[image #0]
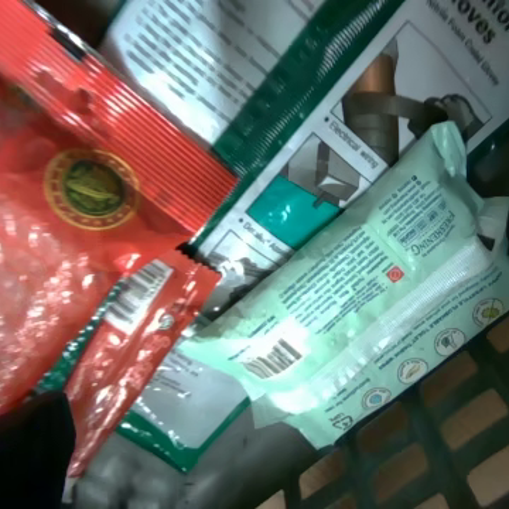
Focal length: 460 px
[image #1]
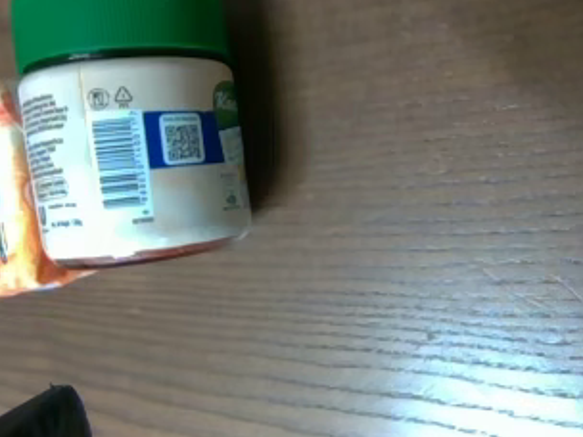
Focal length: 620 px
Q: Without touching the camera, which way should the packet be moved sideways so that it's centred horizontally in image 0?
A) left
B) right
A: A
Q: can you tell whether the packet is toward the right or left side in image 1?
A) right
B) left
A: B
